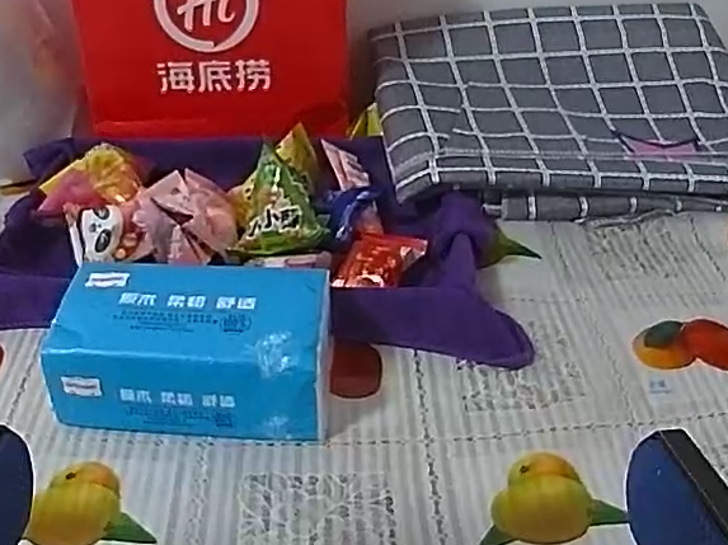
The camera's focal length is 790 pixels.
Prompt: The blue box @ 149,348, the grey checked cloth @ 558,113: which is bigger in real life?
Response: grey checked cloth

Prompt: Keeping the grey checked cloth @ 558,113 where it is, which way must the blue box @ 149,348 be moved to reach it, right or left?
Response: right

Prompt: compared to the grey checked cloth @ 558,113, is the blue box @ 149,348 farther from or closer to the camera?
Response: closer

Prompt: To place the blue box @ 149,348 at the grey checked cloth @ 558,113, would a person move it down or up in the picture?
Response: up

